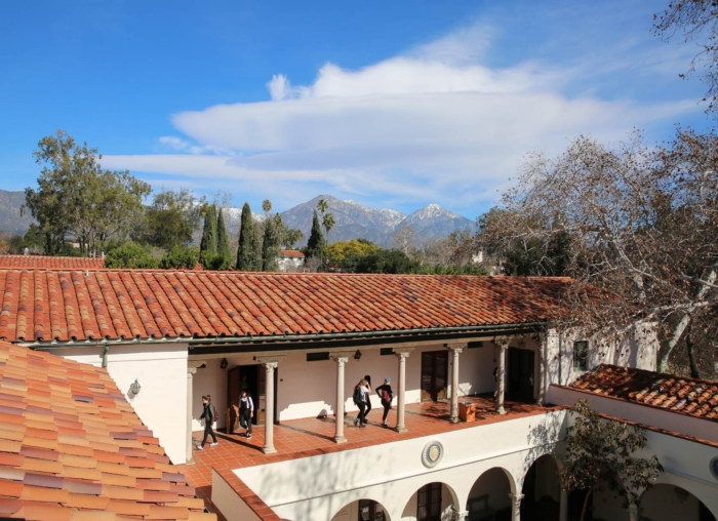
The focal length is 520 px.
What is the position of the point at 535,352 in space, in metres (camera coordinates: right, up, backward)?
(5.60, -2.91, -16.44)

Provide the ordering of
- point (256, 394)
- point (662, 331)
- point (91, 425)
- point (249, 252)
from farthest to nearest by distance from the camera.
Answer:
1. point (249, 252)
2. point (662, 331)
3. point (256, 394)
4. point (91, 425)

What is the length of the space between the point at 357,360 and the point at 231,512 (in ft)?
24.5

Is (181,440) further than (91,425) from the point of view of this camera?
Yes

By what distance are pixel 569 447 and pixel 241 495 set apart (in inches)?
379

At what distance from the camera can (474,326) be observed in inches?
549

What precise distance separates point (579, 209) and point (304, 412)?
10965 mm

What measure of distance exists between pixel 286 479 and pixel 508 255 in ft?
87.9

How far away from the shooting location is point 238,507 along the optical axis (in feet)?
25.6

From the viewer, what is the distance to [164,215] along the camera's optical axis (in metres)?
54.9

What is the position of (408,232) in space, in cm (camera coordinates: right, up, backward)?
(766, 434, -7994)

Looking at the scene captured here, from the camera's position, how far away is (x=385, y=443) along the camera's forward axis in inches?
442

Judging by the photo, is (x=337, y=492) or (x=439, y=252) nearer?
(x=337, y=492)

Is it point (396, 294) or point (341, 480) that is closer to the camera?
point (341, 480)

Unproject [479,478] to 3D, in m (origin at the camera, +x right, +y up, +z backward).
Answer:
(3.59, -6.50, -15.48)

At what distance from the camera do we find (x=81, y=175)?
135 ft

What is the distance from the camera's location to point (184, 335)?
10266mm

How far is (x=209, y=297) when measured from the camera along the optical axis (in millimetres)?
12180

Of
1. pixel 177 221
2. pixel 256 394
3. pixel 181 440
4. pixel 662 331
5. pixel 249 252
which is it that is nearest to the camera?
pixel 181 440

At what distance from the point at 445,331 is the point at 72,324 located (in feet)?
28.0

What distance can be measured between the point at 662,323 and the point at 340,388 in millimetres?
9622

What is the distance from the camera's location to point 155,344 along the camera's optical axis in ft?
33.0

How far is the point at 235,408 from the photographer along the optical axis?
513 inches
